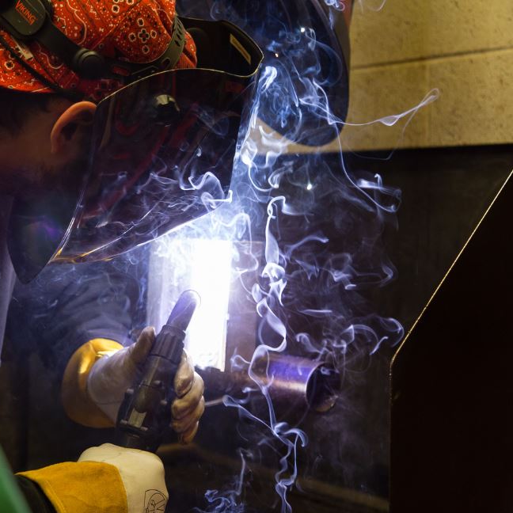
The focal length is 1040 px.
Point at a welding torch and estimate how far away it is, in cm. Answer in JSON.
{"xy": [155, 382], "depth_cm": 109.1}
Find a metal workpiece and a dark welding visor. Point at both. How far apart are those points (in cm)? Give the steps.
Metal workpiece: pixel (279, 382), depth ≈ 120.5 cm
Dark welding visor: pixel (146, 158), depth ≈ 102.8 cm
Offset in the image plane ≈ 28.8 cm
Depth offset = 120.5 - 102.8 = 17.7 cm
Distance = sqrt(offset in the image plane^2 + depth offset^2) = sqrt(28.8^2 + 17.7^2) = 33.8 cm
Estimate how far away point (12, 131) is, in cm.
104.8
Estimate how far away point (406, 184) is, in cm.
140.3
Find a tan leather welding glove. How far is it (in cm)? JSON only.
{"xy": [119, 374], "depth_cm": 121.1}
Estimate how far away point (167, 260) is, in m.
1.49
